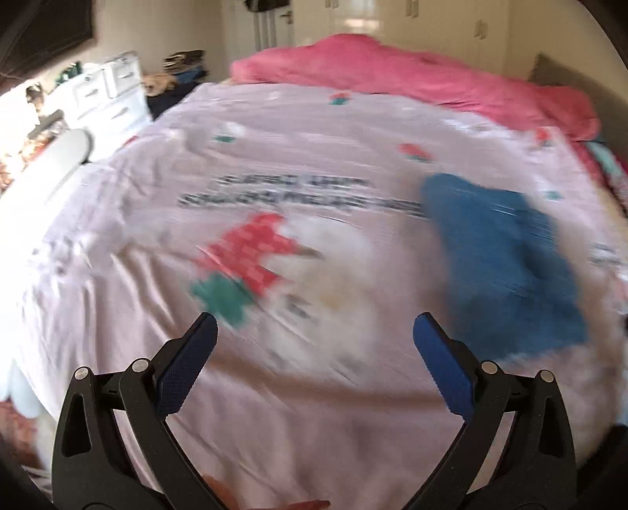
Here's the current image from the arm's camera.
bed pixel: (275, 392)
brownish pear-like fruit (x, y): can't see any brownish pear-like fruit
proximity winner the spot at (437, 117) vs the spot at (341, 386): the spot at (341, 386)
